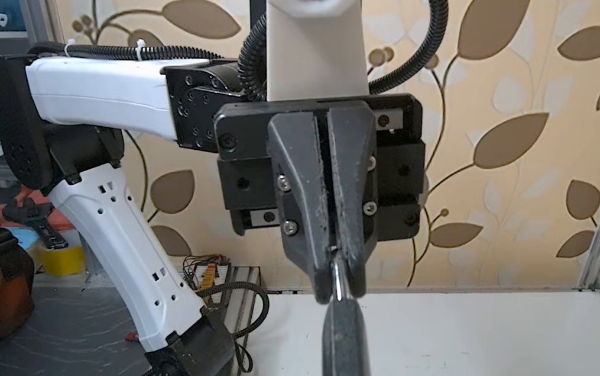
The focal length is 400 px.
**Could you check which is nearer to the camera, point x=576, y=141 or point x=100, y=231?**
Point x=100, y=231

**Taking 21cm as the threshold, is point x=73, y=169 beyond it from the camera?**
Yep

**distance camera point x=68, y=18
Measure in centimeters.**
Approx. 66.9cm

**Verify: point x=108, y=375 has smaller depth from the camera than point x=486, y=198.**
Yep

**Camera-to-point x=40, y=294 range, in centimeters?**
Approx. 77.1cm

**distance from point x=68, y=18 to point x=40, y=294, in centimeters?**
Approx. 44.3cm

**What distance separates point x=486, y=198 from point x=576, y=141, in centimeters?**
Approx. 19.4cm

